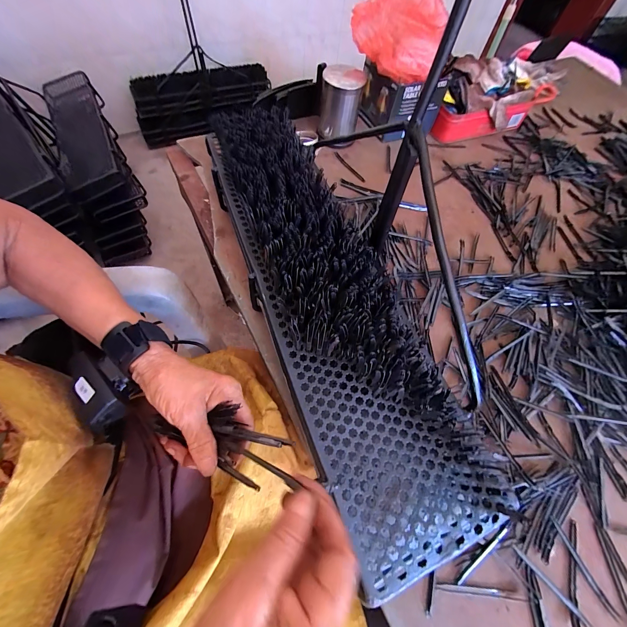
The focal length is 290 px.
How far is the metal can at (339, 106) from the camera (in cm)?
57.5
